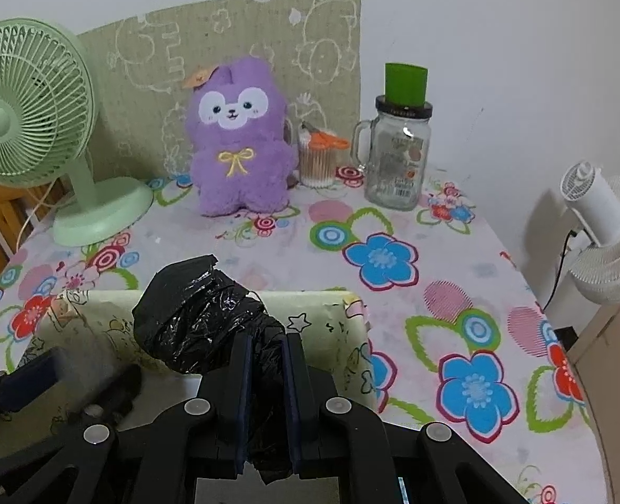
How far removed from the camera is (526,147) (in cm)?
51.7

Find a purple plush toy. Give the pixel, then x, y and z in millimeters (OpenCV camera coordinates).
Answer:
[236,138], at (-85, -138, 369)

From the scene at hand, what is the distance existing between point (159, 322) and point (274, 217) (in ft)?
0.97

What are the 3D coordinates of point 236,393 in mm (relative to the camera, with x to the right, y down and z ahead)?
(-19, 37, 78)

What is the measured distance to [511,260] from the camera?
0.35m

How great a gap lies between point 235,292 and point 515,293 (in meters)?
0.32

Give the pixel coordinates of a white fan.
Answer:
(615, 238)

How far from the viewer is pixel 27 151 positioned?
236 millimetres

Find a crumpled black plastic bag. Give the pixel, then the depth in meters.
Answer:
(194,322), 0.121 meters

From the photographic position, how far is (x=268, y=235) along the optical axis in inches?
14.85

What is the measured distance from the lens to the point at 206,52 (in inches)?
15.44

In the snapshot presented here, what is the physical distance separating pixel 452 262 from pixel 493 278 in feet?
0.17

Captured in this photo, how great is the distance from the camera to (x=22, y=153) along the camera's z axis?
0.768 feet

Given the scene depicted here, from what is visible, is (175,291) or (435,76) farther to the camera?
(435,76)

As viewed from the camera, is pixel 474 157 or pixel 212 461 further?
pixel 474 157

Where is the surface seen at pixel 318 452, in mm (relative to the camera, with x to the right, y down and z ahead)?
(3, 45, 64)

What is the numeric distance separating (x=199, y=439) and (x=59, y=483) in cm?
3.6

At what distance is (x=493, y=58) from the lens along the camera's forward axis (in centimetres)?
41.2

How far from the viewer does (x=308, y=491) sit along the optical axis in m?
0.17

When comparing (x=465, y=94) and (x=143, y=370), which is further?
(x=465, y=94)
